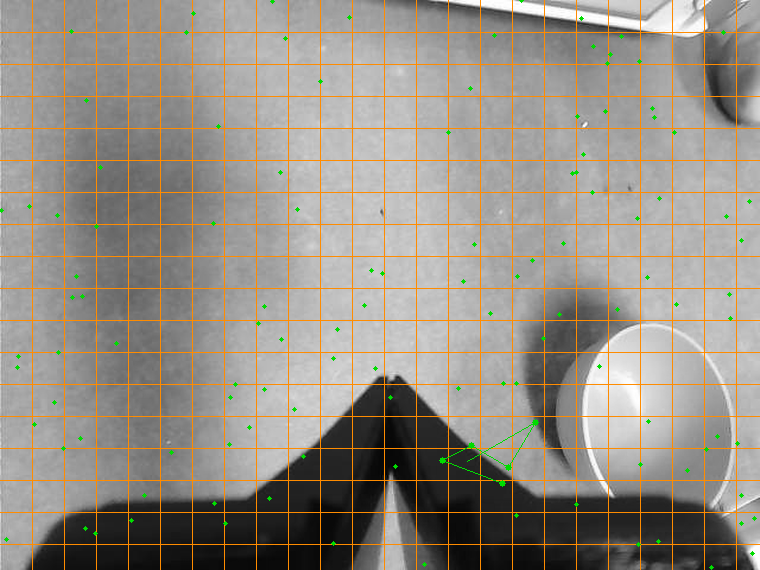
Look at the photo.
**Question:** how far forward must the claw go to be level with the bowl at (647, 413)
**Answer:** 8.3 inches.

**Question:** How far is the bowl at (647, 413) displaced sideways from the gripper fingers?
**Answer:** Right 6.9 inches.

